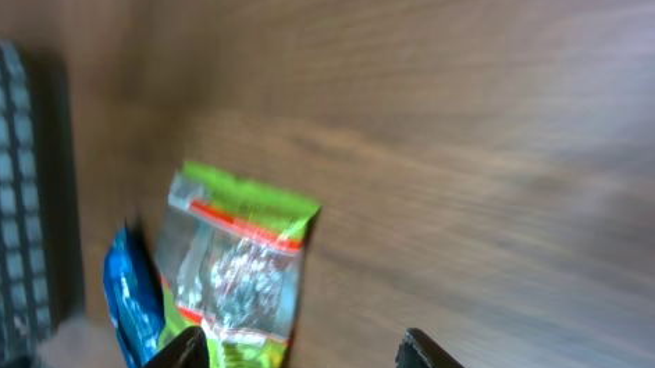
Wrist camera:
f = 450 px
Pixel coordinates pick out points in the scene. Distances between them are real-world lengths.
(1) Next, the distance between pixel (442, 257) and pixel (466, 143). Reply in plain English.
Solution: roughly 59 millimeters
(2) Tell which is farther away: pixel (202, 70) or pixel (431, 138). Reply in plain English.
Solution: Pixel (202, 70), it's more distant.
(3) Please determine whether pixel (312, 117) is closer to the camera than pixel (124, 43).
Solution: Yes
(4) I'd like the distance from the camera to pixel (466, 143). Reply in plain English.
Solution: I'd estimate 218 millimeters.
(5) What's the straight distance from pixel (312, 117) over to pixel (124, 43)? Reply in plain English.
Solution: Estimated: 230 millimeters.
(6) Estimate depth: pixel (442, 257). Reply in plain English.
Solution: It's 233 millimeters away.
